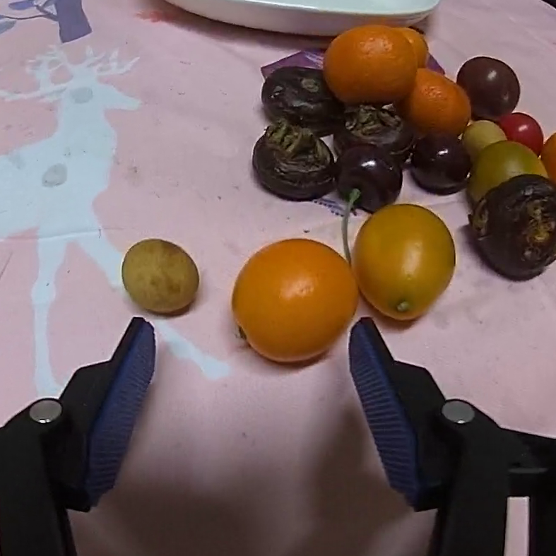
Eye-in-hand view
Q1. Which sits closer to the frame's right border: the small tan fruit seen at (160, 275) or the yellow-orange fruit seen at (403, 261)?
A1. The yellow-orange fruit

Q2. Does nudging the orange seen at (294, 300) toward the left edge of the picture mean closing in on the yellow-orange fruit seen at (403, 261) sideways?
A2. No

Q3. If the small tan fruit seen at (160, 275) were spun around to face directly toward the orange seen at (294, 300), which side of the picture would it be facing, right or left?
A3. Right

